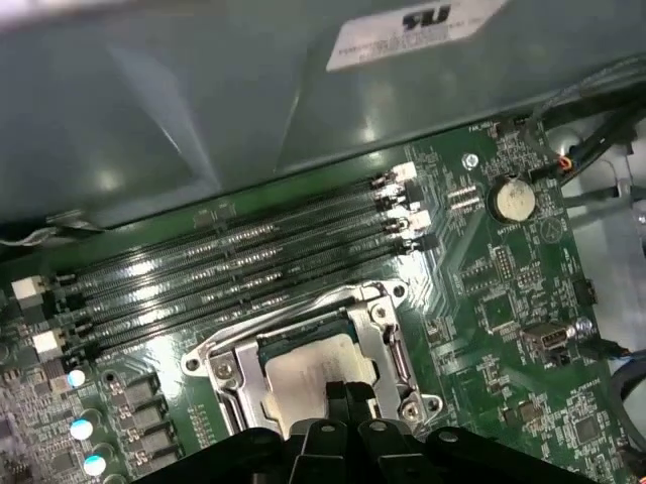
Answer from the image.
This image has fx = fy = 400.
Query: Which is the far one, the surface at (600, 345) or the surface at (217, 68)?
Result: That would be the surface at (600, 345).
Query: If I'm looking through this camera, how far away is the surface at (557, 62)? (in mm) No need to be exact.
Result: Its depth is about 120 millimetres.
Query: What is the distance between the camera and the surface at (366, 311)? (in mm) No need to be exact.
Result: It's 174 millimetres away.
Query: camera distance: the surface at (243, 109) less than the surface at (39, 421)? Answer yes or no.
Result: yes
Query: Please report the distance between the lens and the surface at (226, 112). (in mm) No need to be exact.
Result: Depth: 79 millimetres.
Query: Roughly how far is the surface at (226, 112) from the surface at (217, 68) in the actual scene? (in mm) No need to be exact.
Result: Close to 19 millimetres.
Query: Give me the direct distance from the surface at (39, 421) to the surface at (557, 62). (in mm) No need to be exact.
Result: Close to 224 millimetres.
